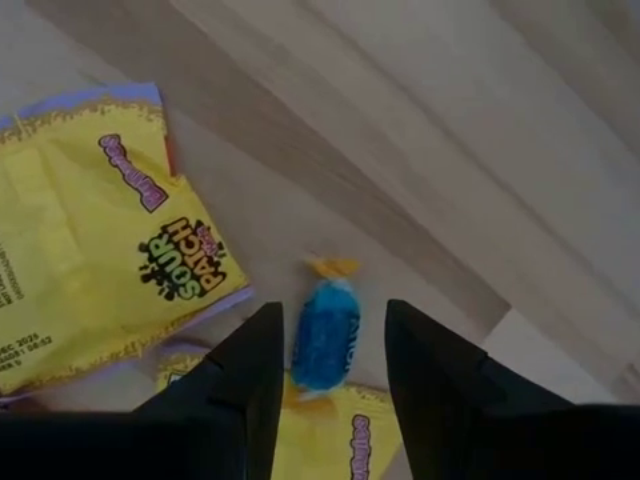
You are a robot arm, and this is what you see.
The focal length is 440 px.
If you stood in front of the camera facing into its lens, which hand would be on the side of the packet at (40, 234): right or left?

right

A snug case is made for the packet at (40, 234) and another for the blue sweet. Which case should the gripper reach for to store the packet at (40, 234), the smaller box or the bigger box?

the bigger box

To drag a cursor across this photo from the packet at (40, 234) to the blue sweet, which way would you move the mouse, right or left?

right

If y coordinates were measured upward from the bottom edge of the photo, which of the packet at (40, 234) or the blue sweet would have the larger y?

the packet

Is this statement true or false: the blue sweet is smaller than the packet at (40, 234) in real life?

true

